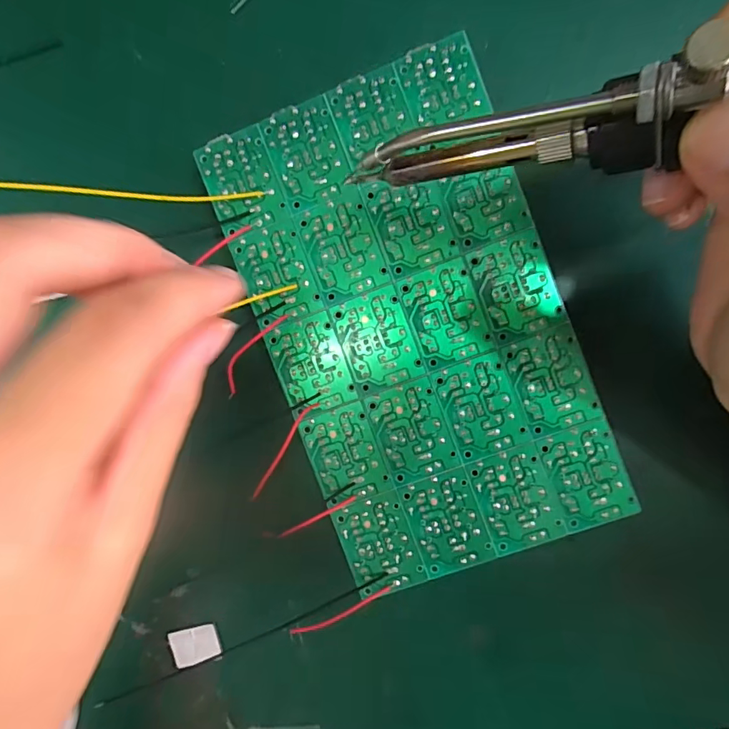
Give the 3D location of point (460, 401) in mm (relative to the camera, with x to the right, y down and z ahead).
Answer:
(34, 13, 170)

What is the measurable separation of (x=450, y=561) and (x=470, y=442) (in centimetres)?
4.3

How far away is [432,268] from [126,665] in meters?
0.198

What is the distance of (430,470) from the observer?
0.562ft

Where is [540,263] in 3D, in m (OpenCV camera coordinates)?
(0.060, -0.035, 0.164)

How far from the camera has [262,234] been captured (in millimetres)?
173

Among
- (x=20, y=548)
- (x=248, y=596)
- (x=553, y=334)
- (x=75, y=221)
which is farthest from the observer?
(x=248, y=596)

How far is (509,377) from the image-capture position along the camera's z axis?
0.550 feet

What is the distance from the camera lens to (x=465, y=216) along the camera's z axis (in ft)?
0.545

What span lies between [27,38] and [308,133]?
0.408 ft

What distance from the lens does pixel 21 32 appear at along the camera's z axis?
0.189 m

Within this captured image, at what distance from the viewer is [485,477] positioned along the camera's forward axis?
0.169 metres

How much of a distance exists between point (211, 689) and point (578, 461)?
17.2 cm

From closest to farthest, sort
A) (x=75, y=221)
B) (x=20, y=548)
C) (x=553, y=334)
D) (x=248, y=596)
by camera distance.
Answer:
(x=20, y=548), (x=75, y=221), (x=553, y=334), (x=248, y=596)

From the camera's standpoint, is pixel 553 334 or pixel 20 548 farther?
pixel 553 334

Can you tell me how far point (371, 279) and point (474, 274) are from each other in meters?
0.036

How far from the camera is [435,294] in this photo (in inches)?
6.64

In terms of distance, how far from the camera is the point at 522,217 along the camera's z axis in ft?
0.539

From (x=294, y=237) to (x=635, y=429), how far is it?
0.142m

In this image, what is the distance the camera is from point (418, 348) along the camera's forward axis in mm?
170

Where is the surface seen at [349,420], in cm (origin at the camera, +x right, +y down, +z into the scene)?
(-0.5, 2.0, 17.4)

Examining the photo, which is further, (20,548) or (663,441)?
(663,441)

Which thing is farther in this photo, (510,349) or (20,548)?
(510,349)
